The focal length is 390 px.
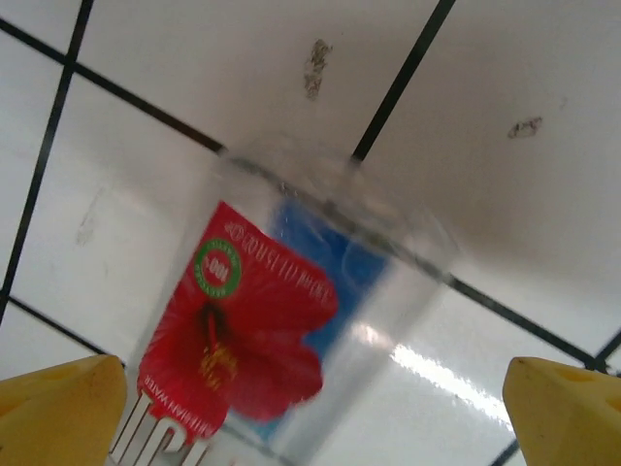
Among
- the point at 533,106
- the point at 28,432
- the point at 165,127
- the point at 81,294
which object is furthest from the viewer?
the point at 81,294

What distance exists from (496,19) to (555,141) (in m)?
0.038

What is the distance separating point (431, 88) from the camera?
0.363 feet

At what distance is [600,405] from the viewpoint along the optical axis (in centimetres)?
6.7

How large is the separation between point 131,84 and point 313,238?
0.091 metres

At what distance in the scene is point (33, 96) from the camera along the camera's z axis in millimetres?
133

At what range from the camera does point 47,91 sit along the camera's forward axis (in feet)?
0.431

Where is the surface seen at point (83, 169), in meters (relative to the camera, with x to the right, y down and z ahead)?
(-0.081, -0.024, 0.137)

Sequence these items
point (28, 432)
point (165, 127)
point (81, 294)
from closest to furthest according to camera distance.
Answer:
point (28, 432), point (165, 127), point (81, 294)

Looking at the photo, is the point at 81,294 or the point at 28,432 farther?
the point at 81,294

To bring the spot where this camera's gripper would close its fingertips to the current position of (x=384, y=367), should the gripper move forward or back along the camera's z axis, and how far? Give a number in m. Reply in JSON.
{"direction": "forward", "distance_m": 0.043}

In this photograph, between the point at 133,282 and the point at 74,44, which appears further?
the point at 133,282

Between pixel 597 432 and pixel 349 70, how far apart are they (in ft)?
0.336

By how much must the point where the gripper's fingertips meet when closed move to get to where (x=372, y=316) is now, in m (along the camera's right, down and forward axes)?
(0.020, -0.006, 0.039)

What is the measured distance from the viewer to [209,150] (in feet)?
0.416

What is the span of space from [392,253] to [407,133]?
3.8 centimetres

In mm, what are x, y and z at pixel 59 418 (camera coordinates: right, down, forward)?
(-47, 35, 72)

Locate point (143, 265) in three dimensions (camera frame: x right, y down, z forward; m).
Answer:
(-0.062, 0.011, 0.143)

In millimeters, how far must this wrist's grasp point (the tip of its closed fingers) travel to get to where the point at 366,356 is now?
48

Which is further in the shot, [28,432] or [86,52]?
[86,52]

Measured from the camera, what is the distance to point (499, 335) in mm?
126

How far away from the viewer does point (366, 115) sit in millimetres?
116

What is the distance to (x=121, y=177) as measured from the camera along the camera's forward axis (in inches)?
5.31

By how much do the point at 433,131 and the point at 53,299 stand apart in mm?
157

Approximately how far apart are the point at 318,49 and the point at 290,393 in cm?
9.4

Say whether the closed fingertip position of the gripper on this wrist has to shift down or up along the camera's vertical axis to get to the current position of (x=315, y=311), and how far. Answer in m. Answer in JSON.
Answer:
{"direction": "up", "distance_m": 0.019}

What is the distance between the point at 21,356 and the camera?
16.6 cm
